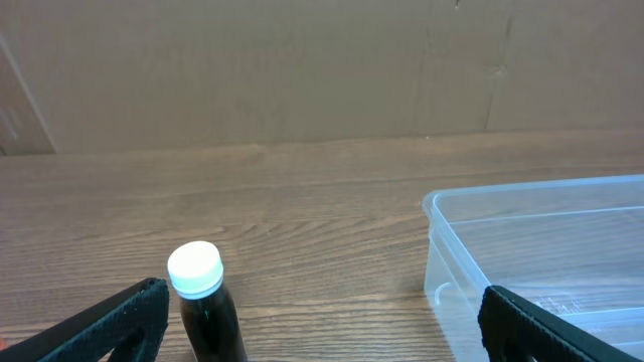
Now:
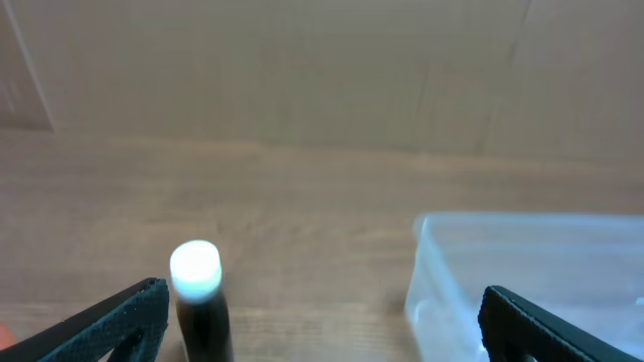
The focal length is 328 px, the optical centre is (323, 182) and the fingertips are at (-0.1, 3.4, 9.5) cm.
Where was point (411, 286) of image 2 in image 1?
[427, 269]
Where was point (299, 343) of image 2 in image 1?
[315, 340]
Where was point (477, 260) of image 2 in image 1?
[495, 235]
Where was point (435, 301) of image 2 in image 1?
[454, 282]
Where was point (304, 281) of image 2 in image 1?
[316, 274]
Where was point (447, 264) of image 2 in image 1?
[463, 243]
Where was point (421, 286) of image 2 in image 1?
[438, 267]
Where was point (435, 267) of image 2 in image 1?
[450, 247]
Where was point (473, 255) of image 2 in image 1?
[490, 230]
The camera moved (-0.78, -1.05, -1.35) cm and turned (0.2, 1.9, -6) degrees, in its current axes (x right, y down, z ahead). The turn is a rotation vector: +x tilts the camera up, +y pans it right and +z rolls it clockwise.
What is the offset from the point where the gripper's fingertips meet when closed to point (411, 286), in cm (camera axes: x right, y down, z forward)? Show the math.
In image 1: (427, 269)
Lens distortion: small
With the camera's turn undone = (427, 269) rotated by (-0.2, -1.9, 6) degrees = (406, 279)
Shift in y = 279 − 286 = -7 px, too small to triangulate
Depth ≈ 33.2 cm
Right of the camera = (x − centre x) × depth ÷ focal length = (411 − 323) × 33.2 ÷ 328 = 8.9 cm
Down from the camera = (y − centre y) × depth ÷ focal length = (286 − 182) × 33.2 ÷ 328 = 10.5 cm
Offset = (right, down, depth) − fingertips = (8.9, 10.5, 33.2) − (-0.1, 3.4, 9.5) = (9.0, 7.1, 23.7) cm
Between the fingers? no
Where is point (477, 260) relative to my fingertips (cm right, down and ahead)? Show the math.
In image 1: (495, 235)
Lens distortion: small
With the camera's turn undone = (495, 235) rotated by (-0.2, -1.9, 6) degrees = (475, 252)
Shift in y = 252 − 260 = -8 px, too small to triangulate
Depth ≈ 31.4 cm
Right of the camera = (x − centre x) × depth ÷ focal length = (477 − 323) × 31.4 ÷ 328 = 14.7 cm
Down from the camera = (y − centre y) × depth ÷ focal length = (260 − 182) × 31.4 ÷ 328 = 7.5 cm
Offset = (right, down, depth) − fingertips = (14.7, 7.5, 31.4) − (-0.1, 3.4, 9.5) = (14.8, 4.1, 21.9) cm
Between the fingers? no
